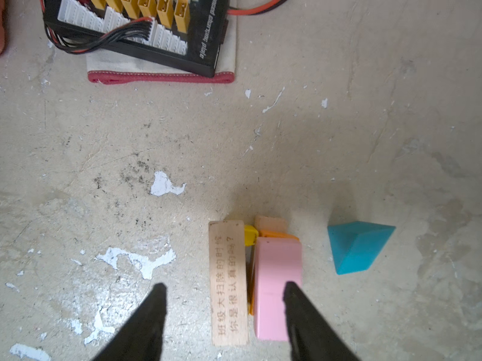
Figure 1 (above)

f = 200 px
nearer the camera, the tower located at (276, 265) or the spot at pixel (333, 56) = tower located at (276, 265)
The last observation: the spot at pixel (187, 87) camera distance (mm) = 186
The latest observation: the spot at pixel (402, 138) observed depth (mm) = 202
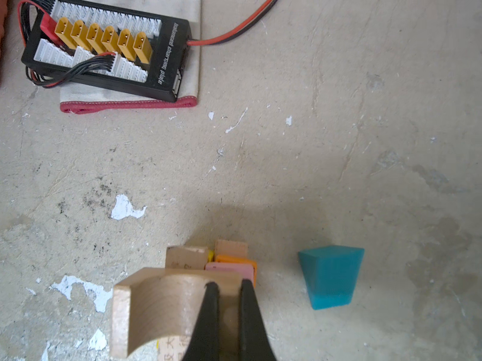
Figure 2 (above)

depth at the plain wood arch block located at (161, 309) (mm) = 101
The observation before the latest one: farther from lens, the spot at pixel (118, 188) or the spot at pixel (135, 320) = spot at pixel (118, 188)
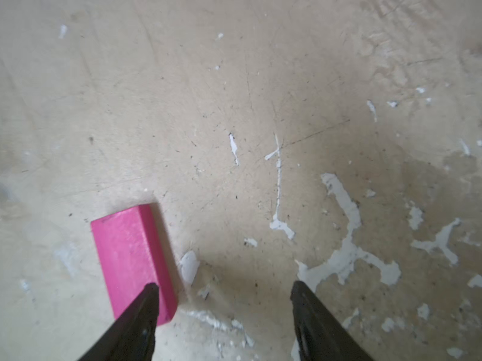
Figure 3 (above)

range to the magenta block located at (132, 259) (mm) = 104
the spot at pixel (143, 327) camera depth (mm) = 79
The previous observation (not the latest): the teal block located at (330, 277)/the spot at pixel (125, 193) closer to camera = teal block located at (330, 277)
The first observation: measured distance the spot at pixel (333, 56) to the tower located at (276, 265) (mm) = 185
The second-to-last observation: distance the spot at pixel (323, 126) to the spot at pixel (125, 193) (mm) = 185
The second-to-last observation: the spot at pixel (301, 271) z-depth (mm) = 165
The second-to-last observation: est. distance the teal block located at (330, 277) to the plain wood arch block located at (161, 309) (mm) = 105
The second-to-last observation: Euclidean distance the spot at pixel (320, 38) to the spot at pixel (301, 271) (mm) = 204
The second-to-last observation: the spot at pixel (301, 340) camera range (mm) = 156
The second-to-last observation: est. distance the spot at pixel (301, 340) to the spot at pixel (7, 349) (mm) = 232
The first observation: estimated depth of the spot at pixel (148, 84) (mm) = 183
